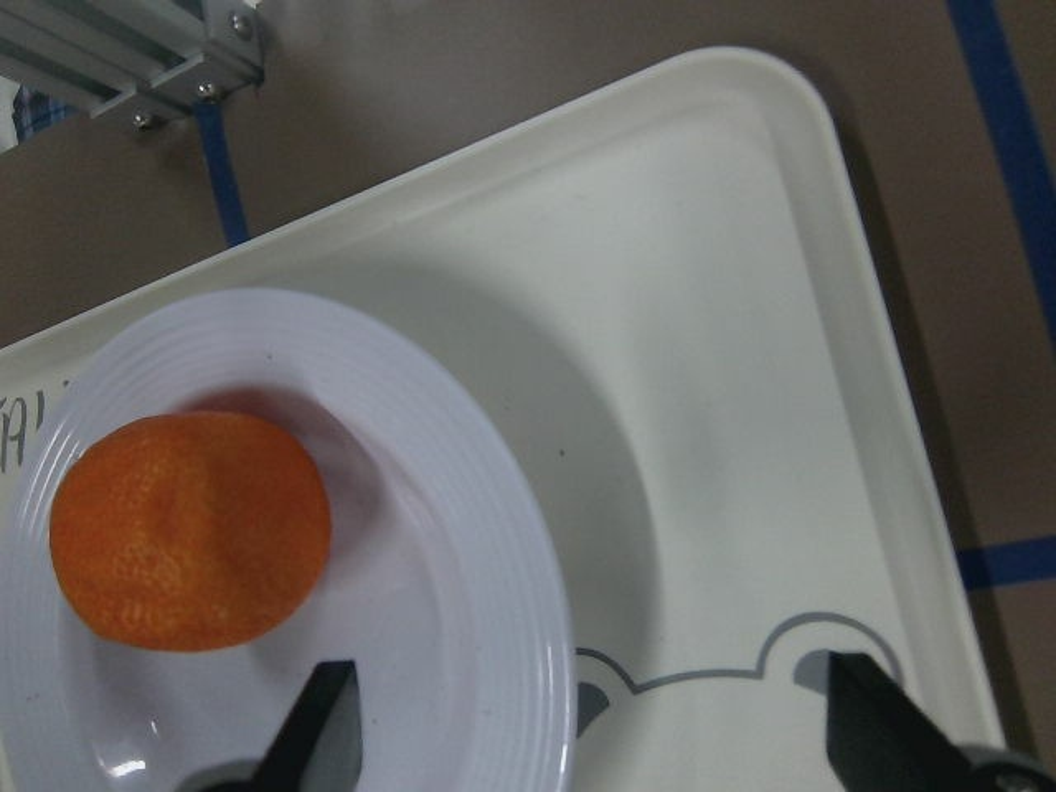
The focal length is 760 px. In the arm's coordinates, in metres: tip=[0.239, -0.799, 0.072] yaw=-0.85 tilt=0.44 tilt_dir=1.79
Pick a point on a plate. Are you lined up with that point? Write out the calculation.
Plate: pixel (441, 589)
Spot straight below the gripper: (658, 625)
Offset right in the image ≈ -0.067 m
Offset up in the image ≈ 0.008 m
Image right, in the arm's axes = (cos(yaw), sin(yaw)) = (cos(-0.85), sin(-0.85)) = (0.660, -0.751)
Image up, in the arm's axes = (-sin(yaw), cos(yaw)) = (0.751, 0.660)
Move = offset right · image right + offset up · image up = -0.067 · (0.660, -0.751) + 0.008 · (0.751, 0.660) = (-0.038, 0.056) m
New position = tip + move = (0.239, -0.799) + (-0.038, 0.056) = (0.201, -0.743) m
Distance to move = √((-0.038)² + 0.056²) = 0.068 m
Lined up (within 0.02 m)? 0.068 ≥ 0.02, so no
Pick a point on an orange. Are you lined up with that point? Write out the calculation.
Orange: pixel (192, 515)
Spot straight below the gripper: (658, 625)
Offset right in the image ≈ -0.106 m
Offset up in the image ≈ 0.034 m
Image right, in the arm's axes = (cos(yaw), sin(yaw)) = (cos(-0.85), sin(-0.85)) = (0.660, -0.751)
Image up, in the arm's axes = (-sin(yaw), cos(yaw)) = (0.751, 0.660)
Move = offset right · image right + offset up · image up = -0.106 · (0.660, -0.751) + 0.034 · (0.751, 0.660) = (-0.044, 0.102) m
New position = tip + move = (0.239, -0.799) + (-0.044, 0.102) = (0.195, -0.697) m
Distance to move = √((-0.044)² + 0.102²) = 0.111 m
Lined up (within 0.02 m)? 0.111 ≥ 0.02, so no
